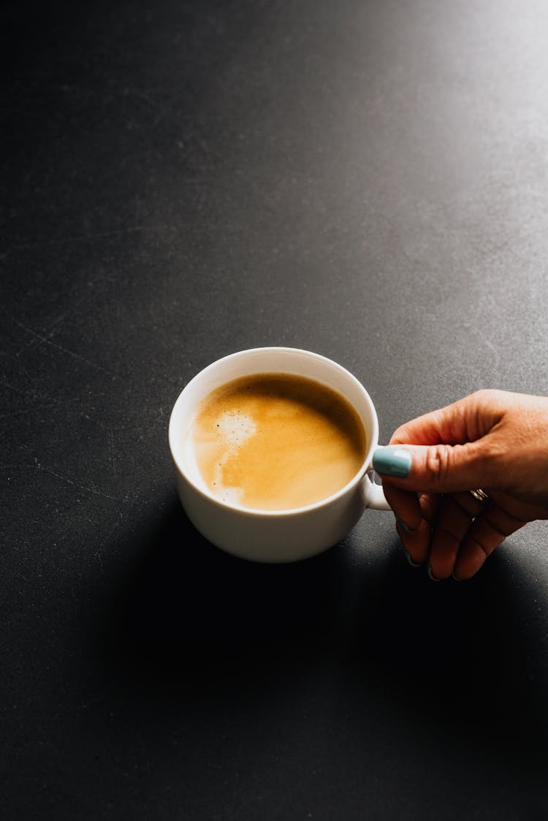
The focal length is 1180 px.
Prompt: Could you tell me the width of the white ceramic mug? [cm] Leave out the unit.
Response: 9.3

Prompt: What's the grasp width for the mug rim? [cm] Leave out the unit.
Response: 9.3

